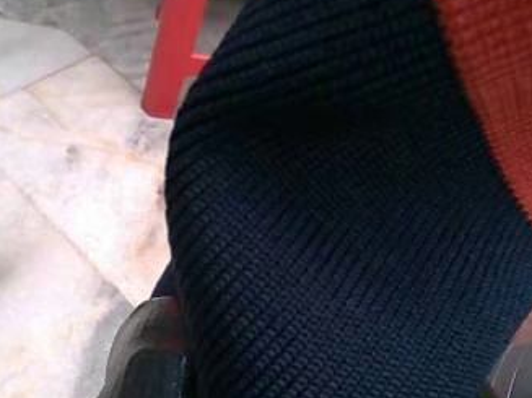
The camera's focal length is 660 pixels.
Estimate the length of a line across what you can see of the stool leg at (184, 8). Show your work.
Actual size ≈ 6.2 cm
Edges: (164, 3), (203, 13)
Size in the image = √((203 - 164)² + (13 - 3)²) = 40 px
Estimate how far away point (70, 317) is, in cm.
88.6
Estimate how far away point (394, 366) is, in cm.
5.9
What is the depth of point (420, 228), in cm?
6.0
